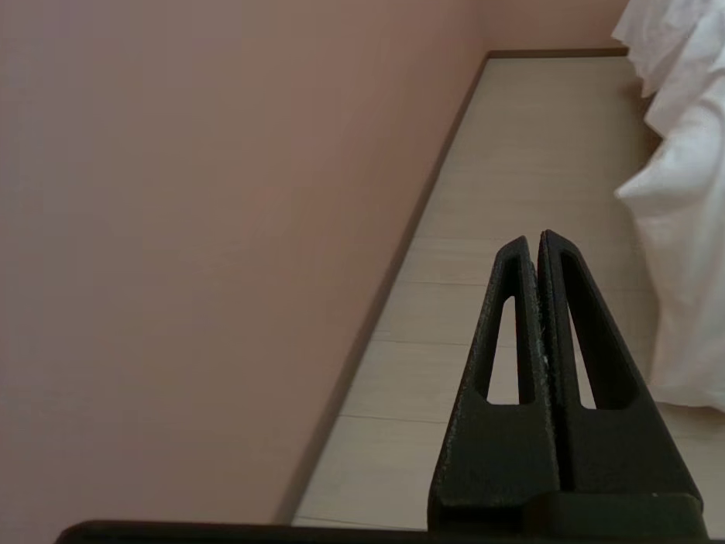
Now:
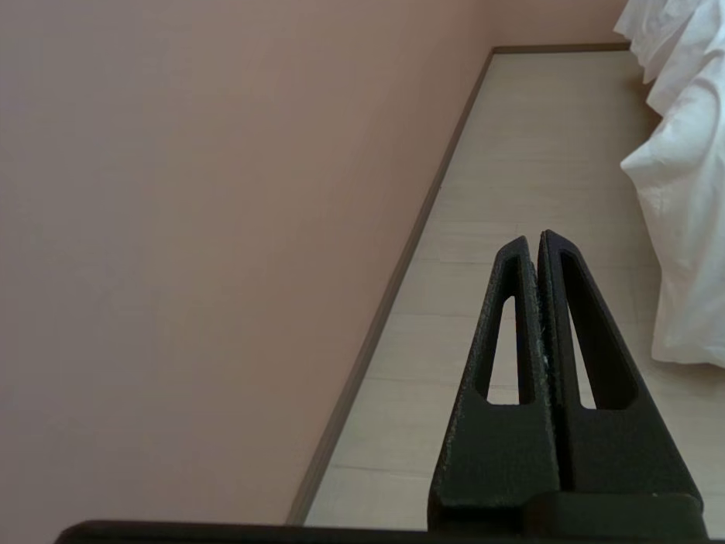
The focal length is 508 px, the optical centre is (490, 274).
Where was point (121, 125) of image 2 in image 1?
[21, 164]
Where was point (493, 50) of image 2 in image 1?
[487, 55]
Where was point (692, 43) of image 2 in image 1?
[695, 58]
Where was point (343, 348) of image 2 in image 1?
[316, 384]
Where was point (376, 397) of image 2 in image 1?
[351, 437]
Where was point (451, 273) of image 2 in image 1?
[437, 296]
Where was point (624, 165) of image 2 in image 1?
[621, 193]
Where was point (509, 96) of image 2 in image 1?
[503, 103]
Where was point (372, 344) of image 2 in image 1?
[350, 376]
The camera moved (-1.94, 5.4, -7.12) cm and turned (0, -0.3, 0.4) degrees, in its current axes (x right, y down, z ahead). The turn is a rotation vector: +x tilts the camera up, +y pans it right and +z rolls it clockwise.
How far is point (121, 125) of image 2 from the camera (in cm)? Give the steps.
Same point in image 1: (21, 164)
Lens distortion: small
Corrected for the turn = (21, 164) rotated by (0, 0.3, -0.4) degrees = (25, 168)
Parallax in x = 25 - 121 = -96 px
Pixels from centre = 25 - 490 = -465 px
Depth = (focal length * move right - pixels from centre * move ahead) / parallax = (508 * (-1.94) - (-465) * (-7.12)) / (-96) = (-985.52 - 3310.8) / (-96) = -4296.32 / (-96) = 44.8 cm
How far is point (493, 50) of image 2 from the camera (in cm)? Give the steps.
Same point in image 1: (487, 55)
Lens distortion: small
Corrected for the turn = (487, 55) rotated by (0, 0.3, -0.4) degrees = (488, 55)
Parallax in x = 488 - 493 = -5 px, too small to triangulate
Estimated depth ~ 281.2 cm
